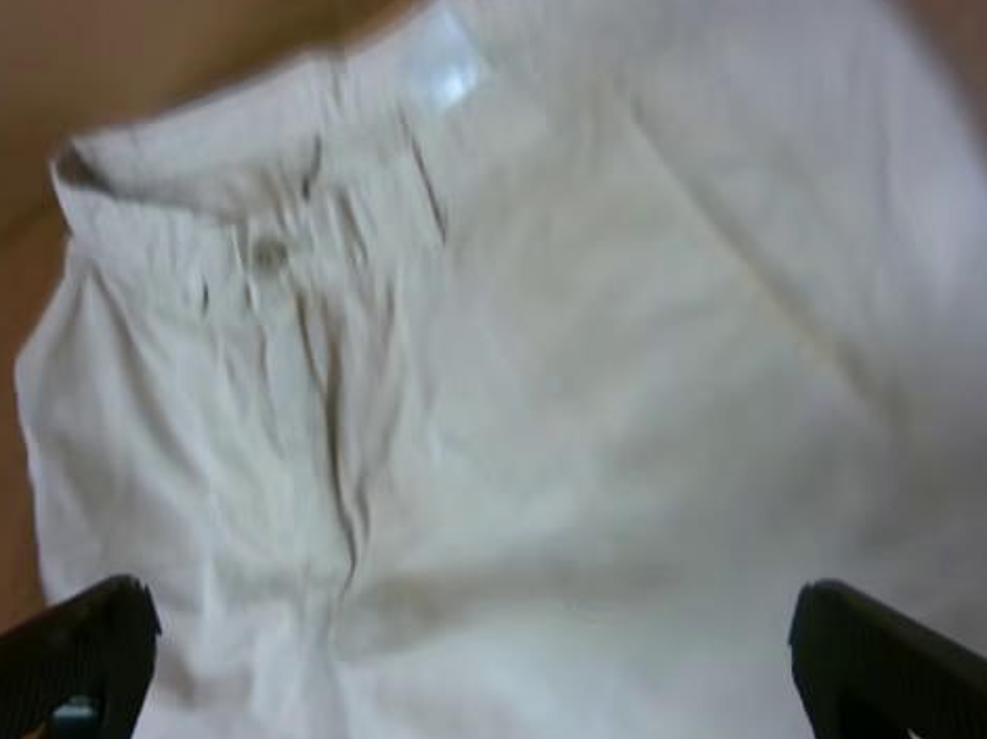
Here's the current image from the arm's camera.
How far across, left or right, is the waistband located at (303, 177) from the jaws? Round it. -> 9 cm to the left
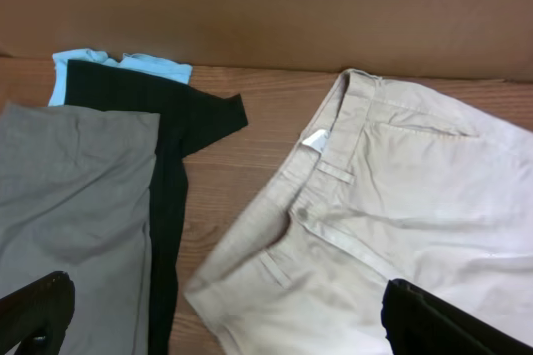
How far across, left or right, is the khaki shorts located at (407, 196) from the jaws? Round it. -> 25 cm to the right
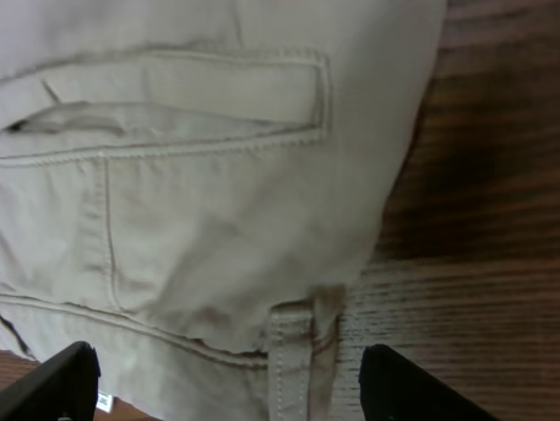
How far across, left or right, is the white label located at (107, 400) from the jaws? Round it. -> 6 cm to the left
